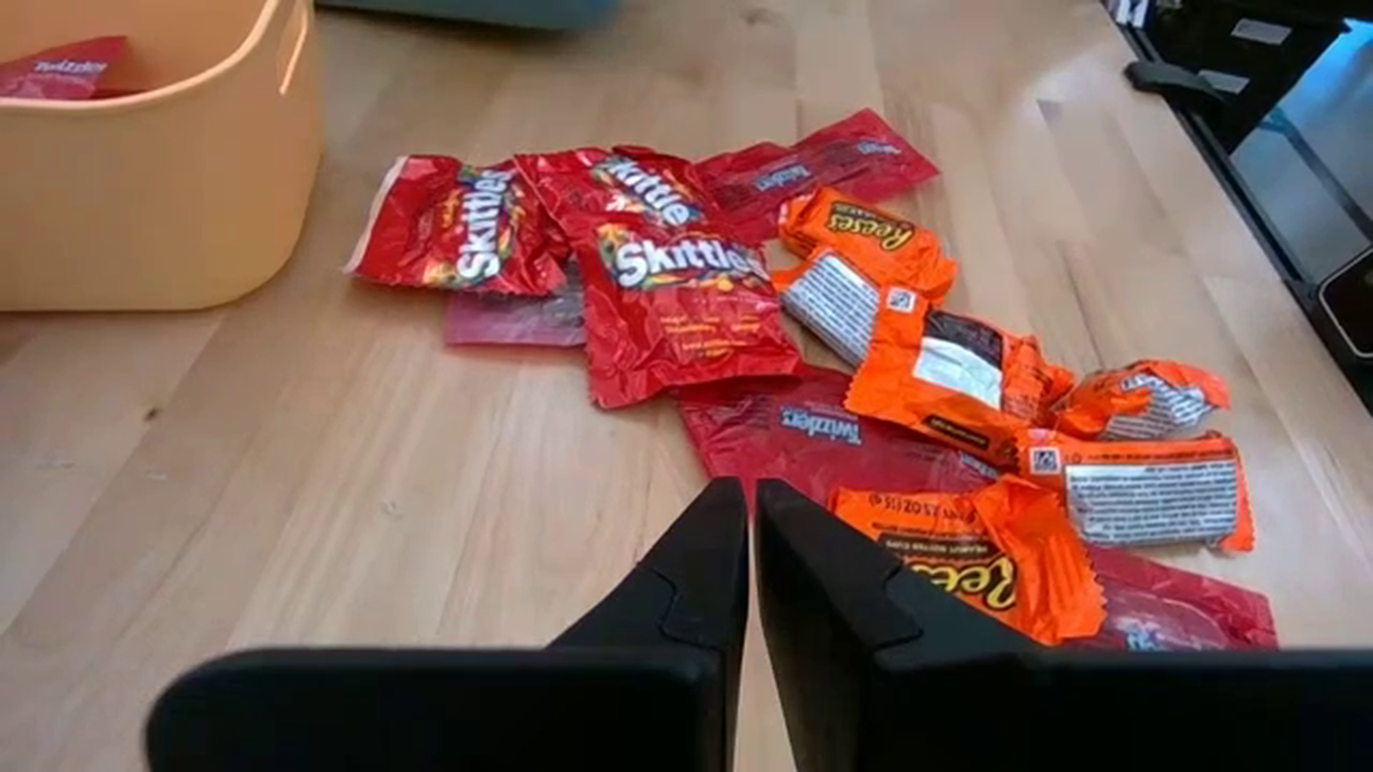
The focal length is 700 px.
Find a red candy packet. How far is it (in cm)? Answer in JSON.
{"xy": [460, 234], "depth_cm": 23.8}
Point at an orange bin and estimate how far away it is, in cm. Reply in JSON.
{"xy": [155, 179], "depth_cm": 17.0}
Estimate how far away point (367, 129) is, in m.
0.287
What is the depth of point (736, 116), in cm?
33.8
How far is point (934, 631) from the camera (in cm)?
6.0
